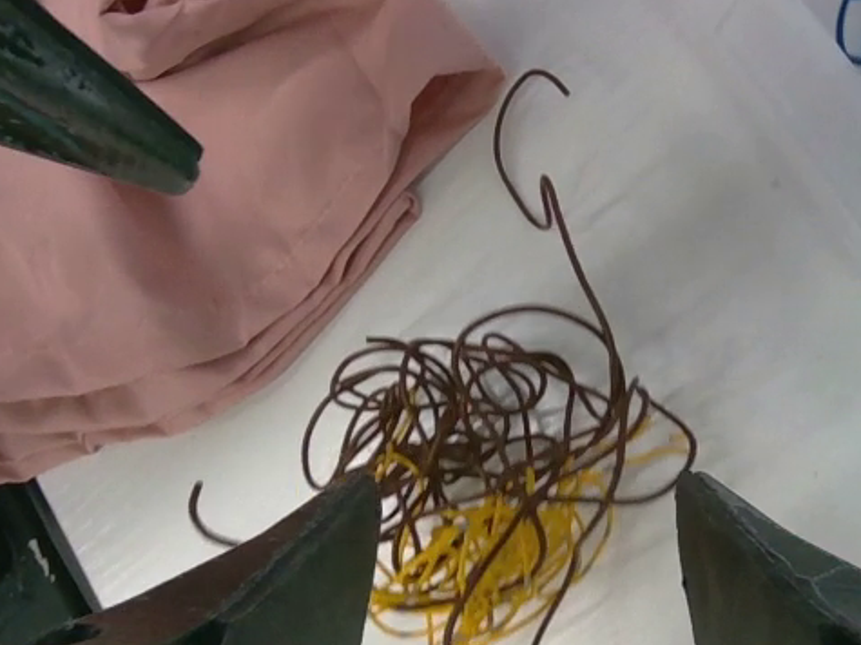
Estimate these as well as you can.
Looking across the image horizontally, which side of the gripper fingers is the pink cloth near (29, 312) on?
Left.
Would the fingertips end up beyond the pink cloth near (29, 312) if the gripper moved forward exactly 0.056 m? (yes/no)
No.
